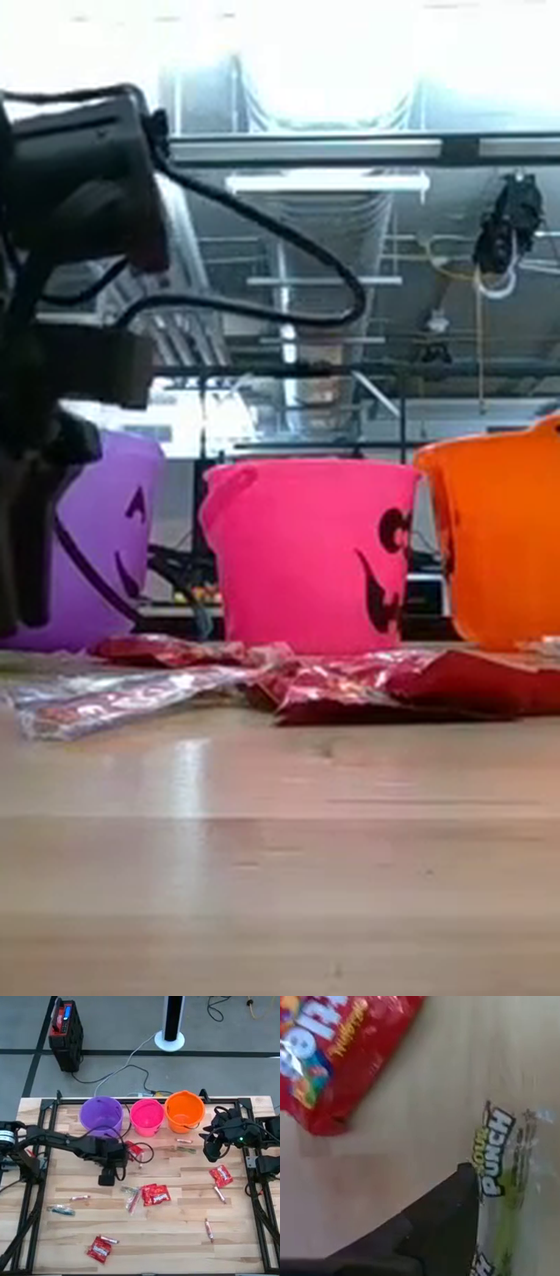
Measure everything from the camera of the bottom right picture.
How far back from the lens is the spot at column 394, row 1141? 13.6 centimetres
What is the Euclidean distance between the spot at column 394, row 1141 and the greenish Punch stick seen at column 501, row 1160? 3.9 centimetres
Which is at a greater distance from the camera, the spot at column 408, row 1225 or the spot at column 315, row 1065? the spot at column 315, row 1065
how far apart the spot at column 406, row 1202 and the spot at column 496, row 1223 3.4 centimetres
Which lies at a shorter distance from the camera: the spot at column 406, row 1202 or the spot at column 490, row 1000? the spot at column 490, row 1000
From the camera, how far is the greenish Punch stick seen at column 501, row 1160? 11.9 centimetres
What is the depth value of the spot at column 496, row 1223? 12.3 centimetres
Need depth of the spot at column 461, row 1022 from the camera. 12.1 centimetres
